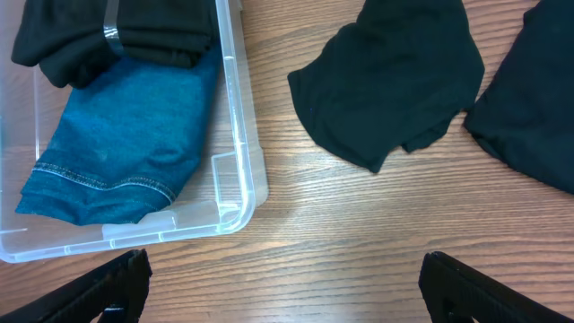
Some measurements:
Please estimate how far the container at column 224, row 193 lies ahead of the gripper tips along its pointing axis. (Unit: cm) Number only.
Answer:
26.1
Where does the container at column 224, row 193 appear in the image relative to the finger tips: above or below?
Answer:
above
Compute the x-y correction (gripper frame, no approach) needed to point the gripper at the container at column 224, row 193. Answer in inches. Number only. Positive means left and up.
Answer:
(3.2, -5.1)
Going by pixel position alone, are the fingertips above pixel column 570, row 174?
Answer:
no
